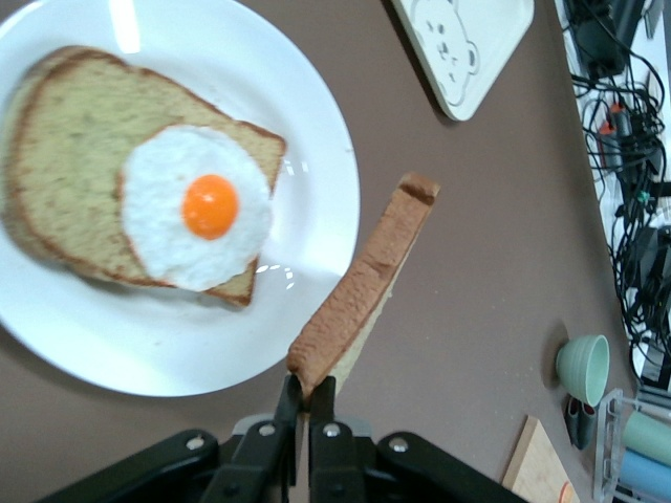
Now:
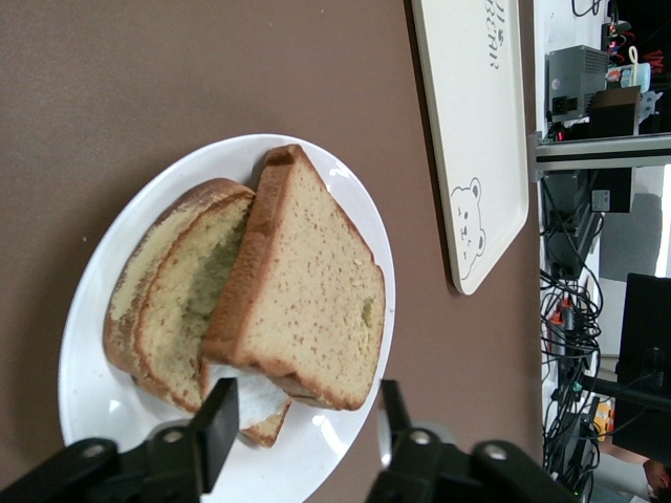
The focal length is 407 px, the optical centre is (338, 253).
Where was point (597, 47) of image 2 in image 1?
out of view
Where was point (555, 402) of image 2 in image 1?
[620, 219]
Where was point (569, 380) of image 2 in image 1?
[634, 192]
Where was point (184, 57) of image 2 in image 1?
out of view
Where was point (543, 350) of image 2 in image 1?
[593, 166]
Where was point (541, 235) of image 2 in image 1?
[565, 31]
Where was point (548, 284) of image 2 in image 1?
[586, 89]
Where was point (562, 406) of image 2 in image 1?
[629, 220]
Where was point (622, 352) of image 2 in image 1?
out of view
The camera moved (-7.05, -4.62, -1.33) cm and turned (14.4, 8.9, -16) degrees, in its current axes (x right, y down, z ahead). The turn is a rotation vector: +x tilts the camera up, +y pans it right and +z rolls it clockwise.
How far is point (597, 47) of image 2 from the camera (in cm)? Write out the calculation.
Match in image 1: out of view, so can't triangulate
Depth ≈ 103.3 cm
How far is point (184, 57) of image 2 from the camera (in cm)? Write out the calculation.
Match in image 1: out of view, so can't triangulate
Depth ≈ 20.9 cm
